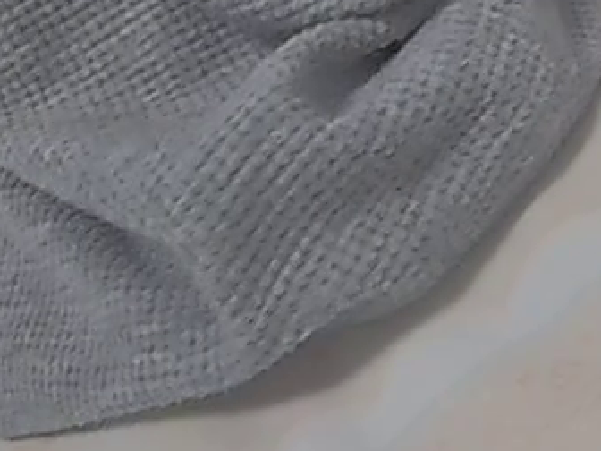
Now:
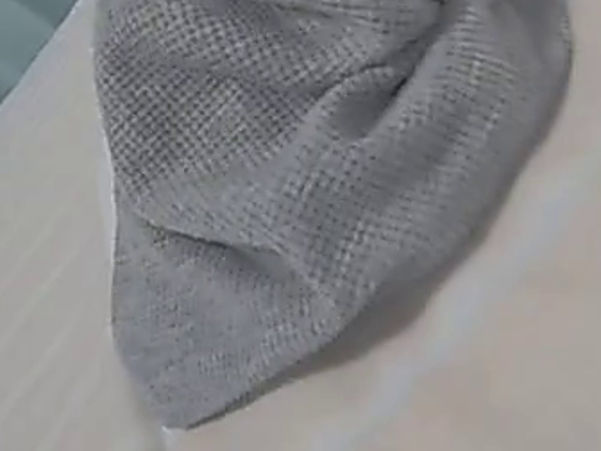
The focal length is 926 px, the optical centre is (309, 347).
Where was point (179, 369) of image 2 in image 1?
[5, 366]
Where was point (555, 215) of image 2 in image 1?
[575, 282]
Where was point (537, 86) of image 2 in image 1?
[569, 94]
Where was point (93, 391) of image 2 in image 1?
out of view
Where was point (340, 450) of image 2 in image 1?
out of view
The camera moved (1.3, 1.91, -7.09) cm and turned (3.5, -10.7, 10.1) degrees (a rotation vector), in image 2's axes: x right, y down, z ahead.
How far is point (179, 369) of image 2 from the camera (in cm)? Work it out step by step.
Same point in image 1: (5, 366)
Lens distortion: too large to triangulate
Estimated depth: about 28.4 cm
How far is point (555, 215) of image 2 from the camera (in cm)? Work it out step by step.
Same point in image 1: (575, 282)
Lens distortion: small
Without the rotation = (575, 282) rotated by (-3.5, 10.7, -10.1) degrees = (761, 271)
Parallax in x = 761 - 555 = 206 px
Pixels from centre = 761 - 309 = 452 px
Depth = (focal length * move right - pixels from centre * move ahead) / parallax = (926 * 1.3 - 452 * (-7.09)) / 206 = (1203.8 - (-3204.68)) / 206 = 4408.48 / 206 = 21.4 cm
